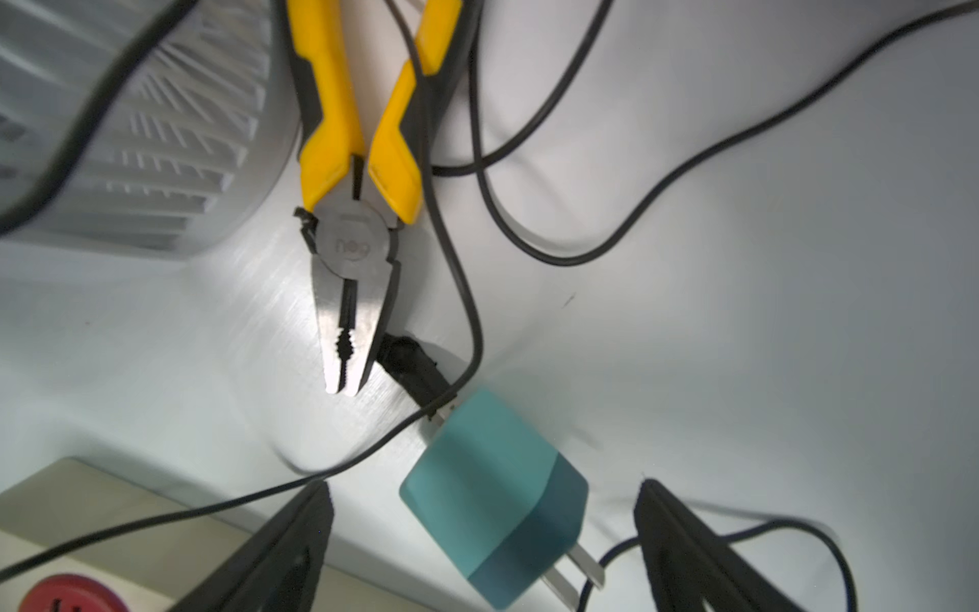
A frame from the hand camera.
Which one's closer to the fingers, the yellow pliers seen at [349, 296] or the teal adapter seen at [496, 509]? teal adapter
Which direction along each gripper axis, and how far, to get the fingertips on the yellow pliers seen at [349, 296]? left 4.0 cm, up 4.4 cm, forward 2.9 cm
